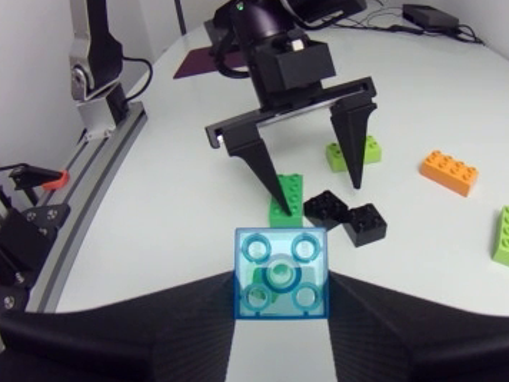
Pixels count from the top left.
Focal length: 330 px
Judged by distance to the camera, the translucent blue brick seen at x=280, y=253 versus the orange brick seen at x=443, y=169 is closer.
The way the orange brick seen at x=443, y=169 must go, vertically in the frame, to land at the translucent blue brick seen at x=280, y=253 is down.
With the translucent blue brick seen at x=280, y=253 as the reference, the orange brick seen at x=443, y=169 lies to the right in the picture.
